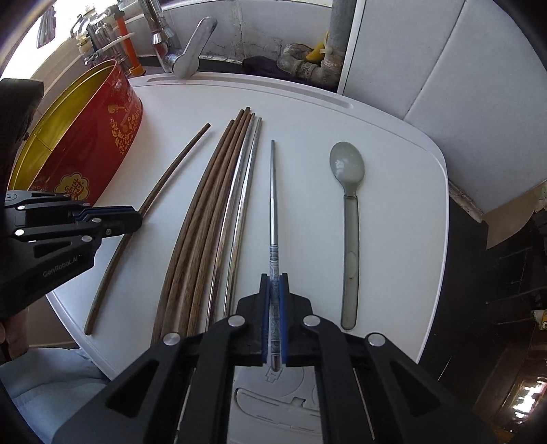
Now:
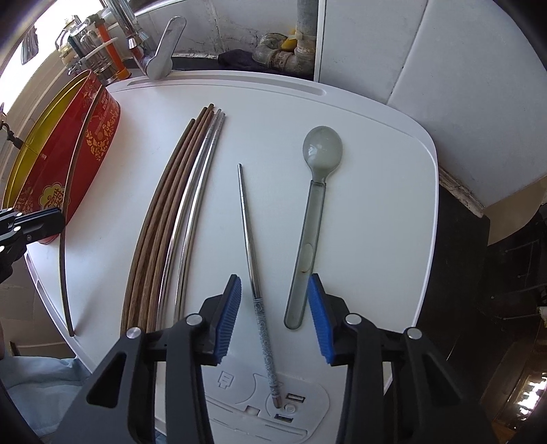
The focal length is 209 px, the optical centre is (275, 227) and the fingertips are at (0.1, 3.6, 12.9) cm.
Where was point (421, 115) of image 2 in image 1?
[433, 132]
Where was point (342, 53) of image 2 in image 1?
[368, 72]
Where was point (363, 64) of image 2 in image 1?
[386, 83]
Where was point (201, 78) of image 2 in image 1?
[230, 81]
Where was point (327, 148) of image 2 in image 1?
[353, 163]
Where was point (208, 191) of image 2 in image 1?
[253, 190]
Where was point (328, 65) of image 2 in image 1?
[354, 81]
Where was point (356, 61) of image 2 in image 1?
[380, 80]
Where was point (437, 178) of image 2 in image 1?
[447, 189]
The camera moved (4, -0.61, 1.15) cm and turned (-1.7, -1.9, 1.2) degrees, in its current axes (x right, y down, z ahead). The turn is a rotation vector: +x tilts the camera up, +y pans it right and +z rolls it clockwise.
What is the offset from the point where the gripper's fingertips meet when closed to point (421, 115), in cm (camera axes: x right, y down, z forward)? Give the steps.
In image 1: (433, 132)
Lens distortion: too large to triangulate
Depth by eye ≈ 16.1 cm
Right of the camera ≈ 15.7 cm
Down from the camera ≈ -12.1 cm
Offset = (right, down, depth) - fingertips = (15.7, -12.1, 16.1) - (0.1, 3.6, 12.9) = (15.6, -15.7, 3.2) cm
Between the fingers? no
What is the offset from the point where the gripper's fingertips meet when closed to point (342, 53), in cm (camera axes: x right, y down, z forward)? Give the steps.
In image 1: (368, 72)
Lens distortion: too large to triangulate
Depth by eye ≈ 15.4 cm
Right of the camera ≈ 6.9 cm
Down from the camera ≈ -18.1 cm
Offset = (right, down, depth) - fingertips = (6.9, -18.1, 15.4) - (0.1, 3.6, 12.9) = (6.8, -21.7, 2.5) cm
Between the fingers? no
